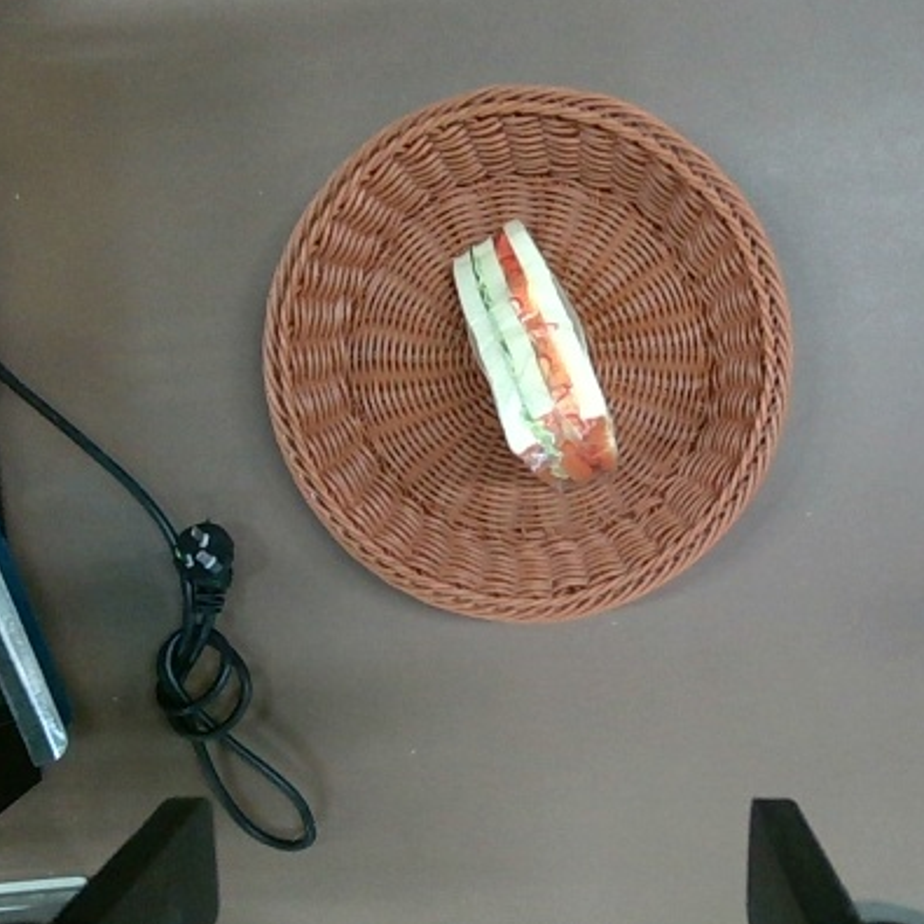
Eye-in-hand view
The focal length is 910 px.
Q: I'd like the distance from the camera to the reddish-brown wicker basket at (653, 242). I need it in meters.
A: 0.530 m
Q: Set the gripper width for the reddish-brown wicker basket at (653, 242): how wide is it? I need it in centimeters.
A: 29.0 cm
